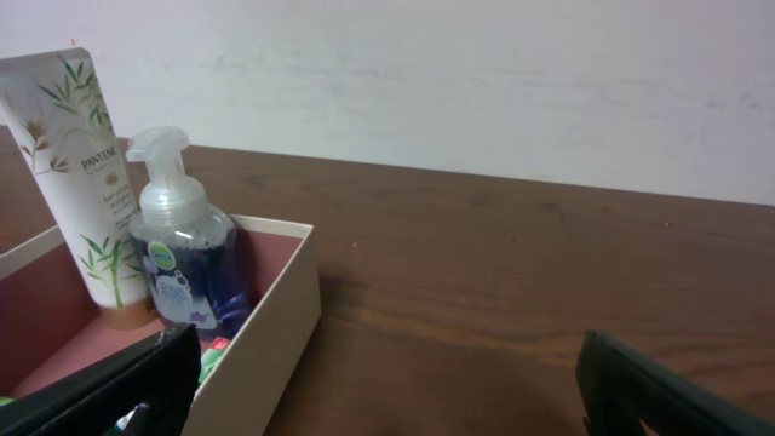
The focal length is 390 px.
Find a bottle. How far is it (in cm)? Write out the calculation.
Location: (182, 229)
Edges: (149, 128), (216, 336)
Span in the image = √((216 - 149)² + (336 - 128)²) = 219 px
True span ≈ 15.3 cm
Depth = focal length · true span / span in the image = 390 · 15.3 / 219 = 27.2 cm
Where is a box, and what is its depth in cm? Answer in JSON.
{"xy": [57, 337], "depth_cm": 30.0}
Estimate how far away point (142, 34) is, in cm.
60.9
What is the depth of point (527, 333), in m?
0.330
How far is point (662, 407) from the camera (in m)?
0.065
